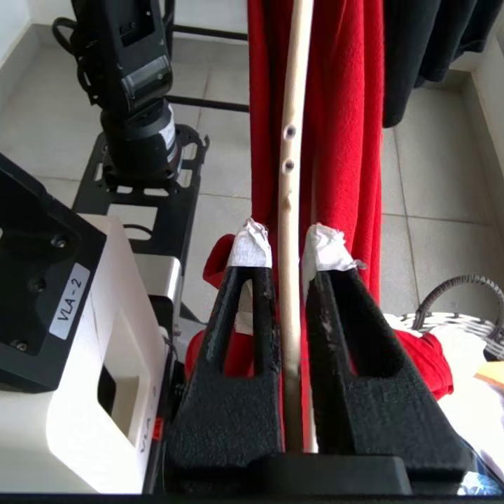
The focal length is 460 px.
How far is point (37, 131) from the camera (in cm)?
133.8
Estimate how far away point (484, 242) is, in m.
1.189
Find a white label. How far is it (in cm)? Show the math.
Position in the image: (65, 313)
Endpoints: (57, 336), (82, 266)
Size in the image = sqrt((82 - 57)^2 + (336 - 266)^2) = 74 px
Physical size ≈ 3.9 cm
Depth = focal length * physical size / size in the image = 460 * 3.9 / 74 = 24.2 cm
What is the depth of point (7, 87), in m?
1.400
